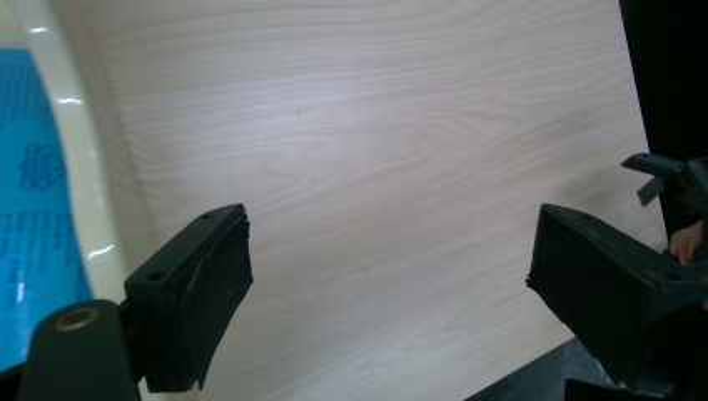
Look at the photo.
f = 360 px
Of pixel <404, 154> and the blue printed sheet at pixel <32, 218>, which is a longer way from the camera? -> pixel <404, 154>
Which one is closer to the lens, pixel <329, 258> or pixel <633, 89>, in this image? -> pixel <329, 258>
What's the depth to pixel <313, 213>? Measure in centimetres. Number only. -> 29.1
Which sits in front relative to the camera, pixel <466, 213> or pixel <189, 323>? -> pixel <189, 323>
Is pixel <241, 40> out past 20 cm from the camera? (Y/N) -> Y
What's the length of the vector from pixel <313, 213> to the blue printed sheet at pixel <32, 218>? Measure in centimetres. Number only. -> 17.9
